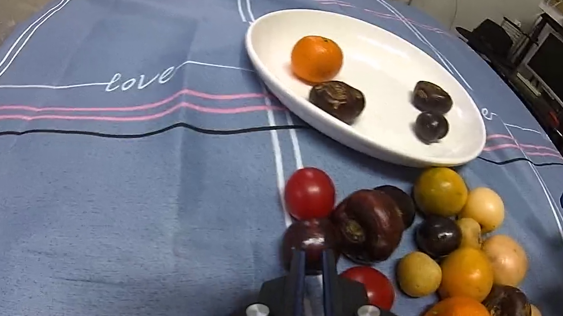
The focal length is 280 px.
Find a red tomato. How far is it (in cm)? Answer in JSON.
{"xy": [309, 188], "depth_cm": 15.5}
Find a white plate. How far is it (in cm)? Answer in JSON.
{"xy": [383, 65], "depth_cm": 31.5}
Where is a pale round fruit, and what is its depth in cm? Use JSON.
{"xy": [483, 205], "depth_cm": 18.4}
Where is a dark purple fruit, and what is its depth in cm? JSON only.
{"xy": [432, 126], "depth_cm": 23.1}
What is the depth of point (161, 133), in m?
0.163
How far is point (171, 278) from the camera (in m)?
0.117
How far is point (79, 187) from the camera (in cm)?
12.3
